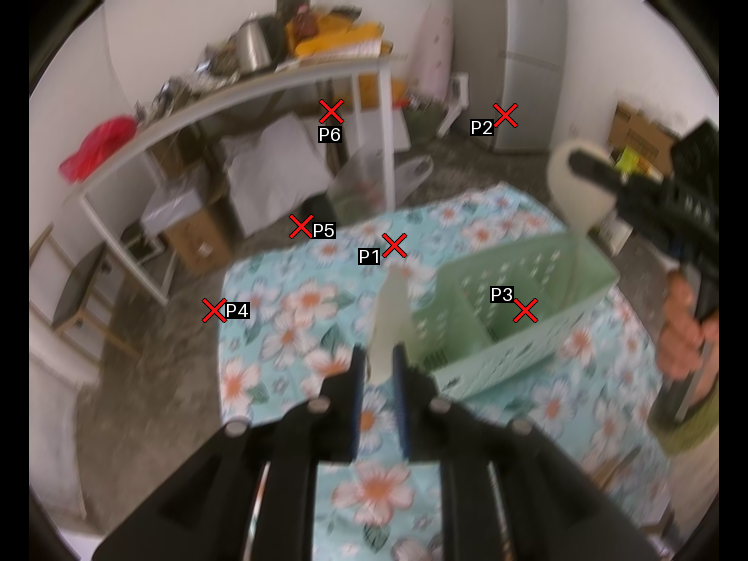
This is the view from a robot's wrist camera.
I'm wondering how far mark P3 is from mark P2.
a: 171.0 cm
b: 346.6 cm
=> a
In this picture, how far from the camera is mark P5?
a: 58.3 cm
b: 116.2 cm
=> b
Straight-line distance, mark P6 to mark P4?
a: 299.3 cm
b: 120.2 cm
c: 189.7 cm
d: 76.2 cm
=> b
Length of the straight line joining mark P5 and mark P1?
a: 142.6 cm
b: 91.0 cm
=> b
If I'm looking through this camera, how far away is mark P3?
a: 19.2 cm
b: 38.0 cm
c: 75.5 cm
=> a
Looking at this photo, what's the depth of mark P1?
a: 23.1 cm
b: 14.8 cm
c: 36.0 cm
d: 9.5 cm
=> c
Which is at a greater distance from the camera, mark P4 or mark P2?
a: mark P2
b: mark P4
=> a
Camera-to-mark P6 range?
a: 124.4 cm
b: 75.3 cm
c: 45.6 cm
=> a
